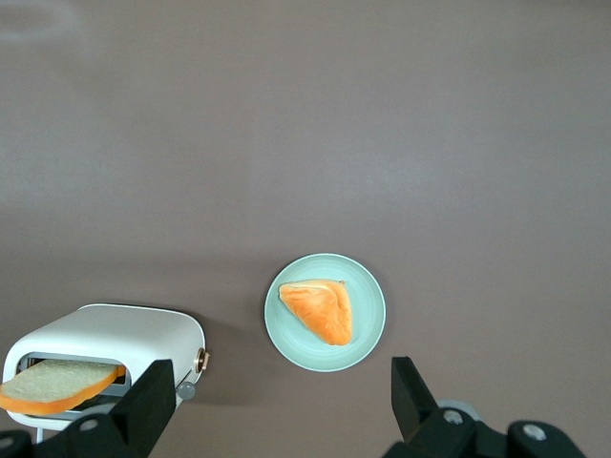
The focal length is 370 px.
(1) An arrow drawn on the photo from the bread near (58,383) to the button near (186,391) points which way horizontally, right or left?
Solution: right
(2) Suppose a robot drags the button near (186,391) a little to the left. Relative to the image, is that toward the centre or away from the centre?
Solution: away from the centre
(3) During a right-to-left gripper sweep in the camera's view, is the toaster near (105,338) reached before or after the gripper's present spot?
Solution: after
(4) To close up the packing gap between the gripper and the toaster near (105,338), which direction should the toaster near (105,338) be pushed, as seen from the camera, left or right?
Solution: right
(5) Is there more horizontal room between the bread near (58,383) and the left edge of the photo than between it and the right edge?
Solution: no
